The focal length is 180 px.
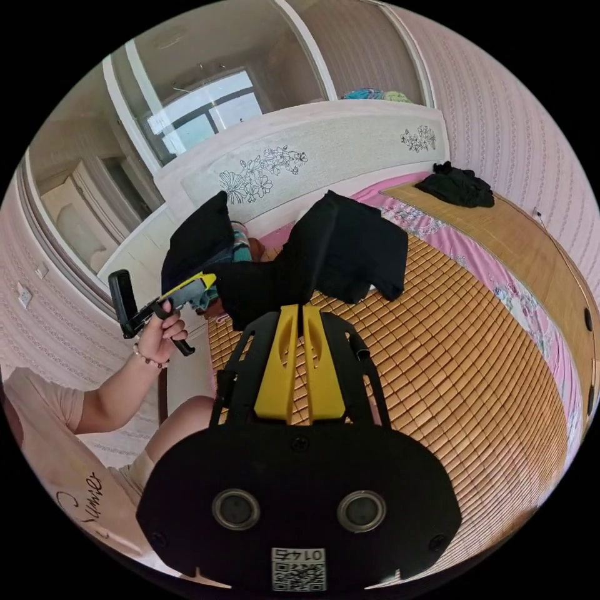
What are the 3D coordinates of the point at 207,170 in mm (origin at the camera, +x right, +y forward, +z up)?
(-328, 451, 469)

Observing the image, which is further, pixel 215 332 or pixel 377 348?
pixel 215 332

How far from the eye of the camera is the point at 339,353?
0.08 metres

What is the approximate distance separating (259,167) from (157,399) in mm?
1490

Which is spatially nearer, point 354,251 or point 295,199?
point 354,251

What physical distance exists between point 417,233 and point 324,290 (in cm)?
40.7

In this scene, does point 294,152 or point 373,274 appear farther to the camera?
point 294,152

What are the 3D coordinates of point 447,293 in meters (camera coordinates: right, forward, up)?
(0.338, 0.322, 0.028)

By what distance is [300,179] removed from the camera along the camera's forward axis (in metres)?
0.59

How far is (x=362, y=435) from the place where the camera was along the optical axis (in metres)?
0.04

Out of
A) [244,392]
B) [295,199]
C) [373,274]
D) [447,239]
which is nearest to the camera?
[244,392]

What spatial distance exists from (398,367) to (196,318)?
1.20 meters

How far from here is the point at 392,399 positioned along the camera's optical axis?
0.26 m

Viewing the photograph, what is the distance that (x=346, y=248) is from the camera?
346 mm

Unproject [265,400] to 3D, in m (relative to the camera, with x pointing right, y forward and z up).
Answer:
(-0.014, 0.062, -0.037)

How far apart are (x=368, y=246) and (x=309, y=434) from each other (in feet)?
1.20

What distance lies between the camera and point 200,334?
1.17 meters

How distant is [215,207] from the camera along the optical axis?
0.33 m

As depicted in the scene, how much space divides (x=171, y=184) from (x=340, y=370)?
76.4 centimetres

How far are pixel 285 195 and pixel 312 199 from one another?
120mm

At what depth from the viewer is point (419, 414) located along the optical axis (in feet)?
0.75

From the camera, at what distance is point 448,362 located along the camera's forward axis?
25.2 cm

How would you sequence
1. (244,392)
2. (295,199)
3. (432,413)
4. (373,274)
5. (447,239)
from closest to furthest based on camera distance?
(244,392)
(432,413)
(373,274)
(447,239)
(295,199)
